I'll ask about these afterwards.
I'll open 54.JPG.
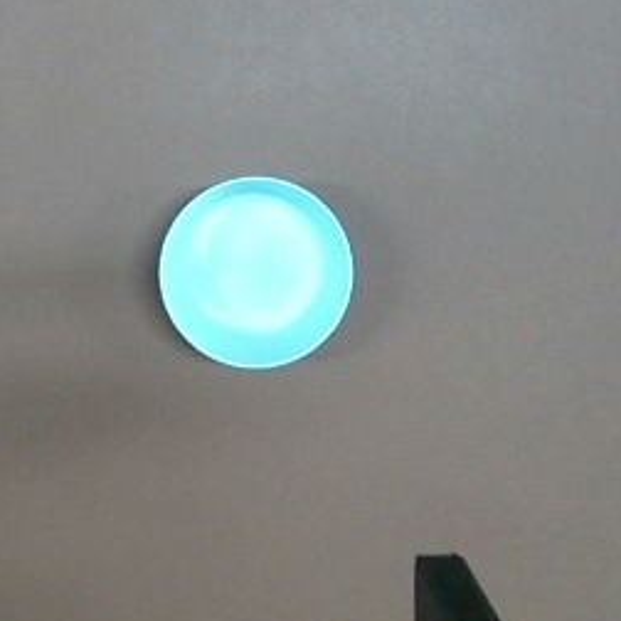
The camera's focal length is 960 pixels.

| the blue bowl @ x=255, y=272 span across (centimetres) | 12.5 |
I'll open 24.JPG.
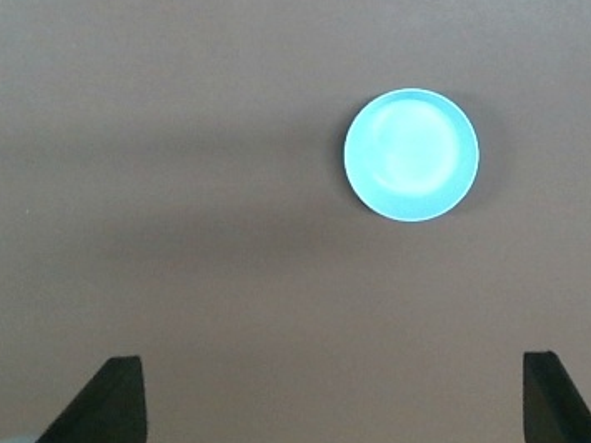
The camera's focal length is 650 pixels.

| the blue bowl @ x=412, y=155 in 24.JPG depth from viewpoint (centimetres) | 61.2 |
